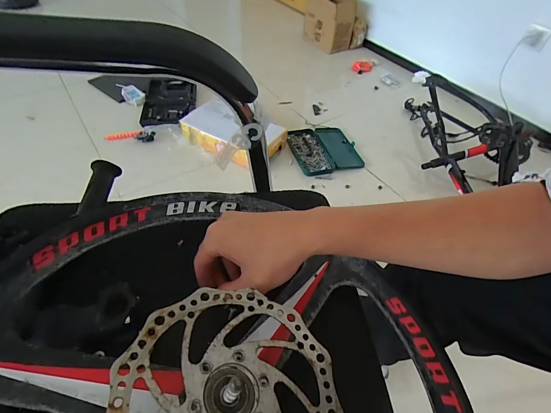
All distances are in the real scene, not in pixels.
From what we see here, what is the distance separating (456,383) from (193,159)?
105.4cm

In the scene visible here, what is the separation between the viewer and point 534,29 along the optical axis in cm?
121.7

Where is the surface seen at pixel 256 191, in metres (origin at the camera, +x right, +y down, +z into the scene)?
(-0.026, -0.021, 0.445)

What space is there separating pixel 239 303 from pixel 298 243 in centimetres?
6.8

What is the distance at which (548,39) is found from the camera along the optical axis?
49.55 inches

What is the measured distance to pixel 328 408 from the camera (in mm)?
225

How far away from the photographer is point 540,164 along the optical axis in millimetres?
1285

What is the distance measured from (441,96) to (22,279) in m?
1.68

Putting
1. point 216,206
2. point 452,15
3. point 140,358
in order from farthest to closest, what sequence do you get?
point 452,15
point 216,206
point 140,358

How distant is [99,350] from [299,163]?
96.5cm

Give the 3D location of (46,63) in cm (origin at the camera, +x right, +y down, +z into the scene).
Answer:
(-20.9, -13.0, 29.4)

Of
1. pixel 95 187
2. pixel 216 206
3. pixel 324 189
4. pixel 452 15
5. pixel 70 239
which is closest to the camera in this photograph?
pixel 70 239

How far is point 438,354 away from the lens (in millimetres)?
302

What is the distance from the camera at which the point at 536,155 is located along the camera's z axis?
1.29 m

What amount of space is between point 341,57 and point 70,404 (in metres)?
1.94

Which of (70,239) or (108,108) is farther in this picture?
(108,108)

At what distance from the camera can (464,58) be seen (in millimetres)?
1435

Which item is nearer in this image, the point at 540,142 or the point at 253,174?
the point at 253,174

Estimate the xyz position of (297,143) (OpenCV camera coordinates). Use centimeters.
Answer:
(8.4, -24.6, 124.8)

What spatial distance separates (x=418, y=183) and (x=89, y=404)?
127.9cm

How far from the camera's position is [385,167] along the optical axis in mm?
1255

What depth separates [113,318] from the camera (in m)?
0.28

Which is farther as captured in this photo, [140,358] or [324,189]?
[324,189]
